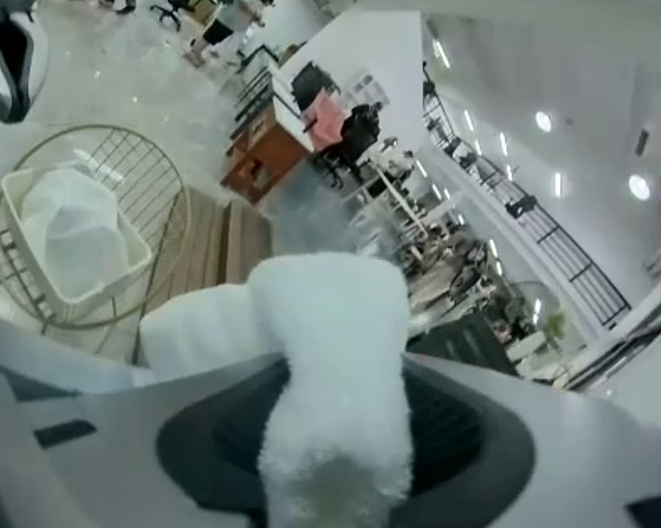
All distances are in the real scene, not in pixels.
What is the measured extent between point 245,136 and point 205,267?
146.7cm

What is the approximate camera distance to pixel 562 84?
3184mm

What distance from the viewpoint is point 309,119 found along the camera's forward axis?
3.203 meters

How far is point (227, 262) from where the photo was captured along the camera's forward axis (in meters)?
1.362

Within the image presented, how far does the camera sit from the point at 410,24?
3522 mm

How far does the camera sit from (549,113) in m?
4.139

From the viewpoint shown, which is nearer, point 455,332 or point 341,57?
point 455,332

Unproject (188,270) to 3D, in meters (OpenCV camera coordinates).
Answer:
(-0.731, 0.050, 1.224)

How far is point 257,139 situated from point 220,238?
87.2 cm

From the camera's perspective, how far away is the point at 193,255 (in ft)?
4.263

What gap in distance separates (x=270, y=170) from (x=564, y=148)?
6756 millimetres

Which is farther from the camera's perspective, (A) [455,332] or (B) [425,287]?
(B) [425,287]

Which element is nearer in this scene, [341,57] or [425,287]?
[425,287]

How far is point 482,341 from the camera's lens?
993 mm

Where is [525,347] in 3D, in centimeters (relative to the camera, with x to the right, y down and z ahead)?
(96.5, 45.4, 105.6)

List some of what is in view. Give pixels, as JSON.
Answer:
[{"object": "towel", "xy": [329, 356]}, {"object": "gold wire basket", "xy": [128, 166]}]

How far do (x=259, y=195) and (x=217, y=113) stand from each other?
5.104 feet

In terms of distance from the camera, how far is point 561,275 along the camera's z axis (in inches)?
169.98
